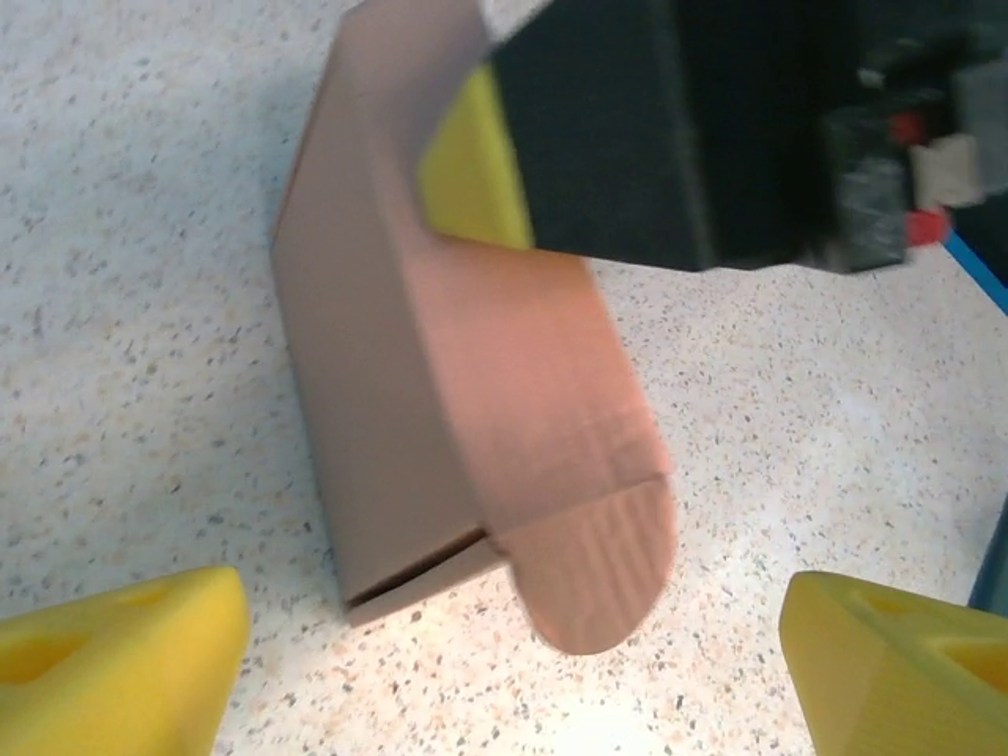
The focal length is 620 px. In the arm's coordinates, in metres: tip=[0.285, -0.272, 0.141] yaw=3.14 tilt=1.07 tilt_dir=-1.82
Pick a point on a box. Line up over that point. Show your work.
Box: pixel (478, 413)
Going straight down, the gripper lands at: (350, 677)
Offset right in the image ≈ -0.001 m
Offset up in the image ≈ 0.041 m
Image right, in the arm's axes = (cos(yaw), sin(yaw)) = (cos(3.14), sin(3.14)) = (-1.000, 0.002)
Image up, in the arm's axes = (-sin(yaw), cos(yaw)) = (-0.002, -1.000)
Move = offset right × image right + offset up × image up = -0.001 × (-1.000, 0.002) + 0.041 × (-0.002, -1.000) = (0.001, -0.041) m
New position = tip + move = (0.285, -0.272) + (0.001, -0.041) = (0.286, -0.313) m
Distance to move = √(0.001² + (-0.041)²) = 0.041 m
Lined up before the move (within 0.02 m)? 0.041 ≥ 0.02, so no
